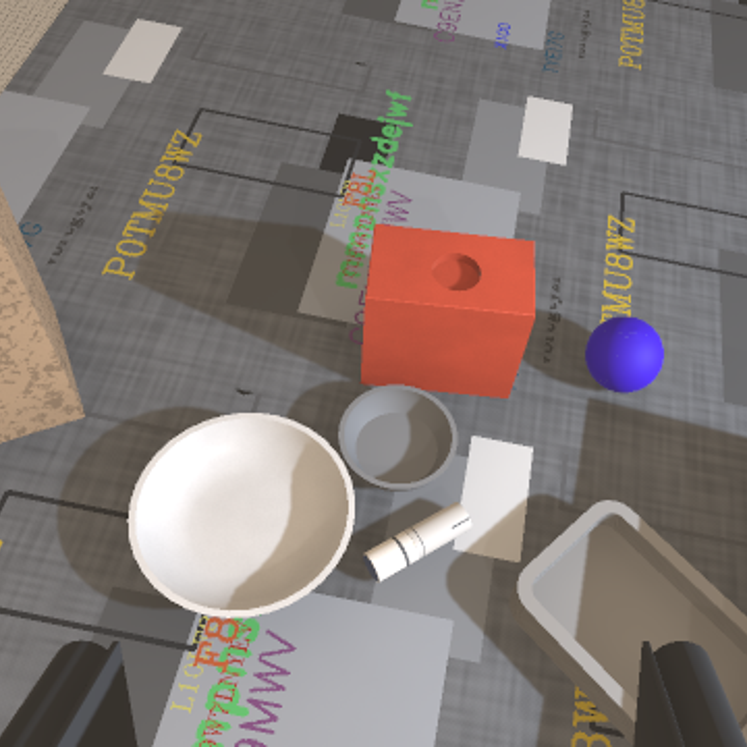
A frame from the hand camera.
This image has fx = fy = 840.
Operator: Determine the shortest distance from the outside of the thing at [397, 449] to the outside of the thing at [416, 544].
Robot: approximately 0.5 in
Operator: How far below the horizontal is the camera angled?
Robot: approximately 56 degrees
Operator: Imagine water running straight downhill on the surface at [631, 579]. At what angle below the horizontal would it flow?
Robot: approximately 0 degrees
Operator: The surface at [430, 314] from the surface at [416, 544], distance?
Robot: approximately 4.1 in
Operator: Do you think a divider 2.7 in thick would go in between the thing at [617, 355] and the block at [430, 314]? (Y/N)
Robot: N
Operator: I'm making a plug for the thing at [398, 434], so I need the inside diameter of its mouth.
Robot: approximately 2.0 in
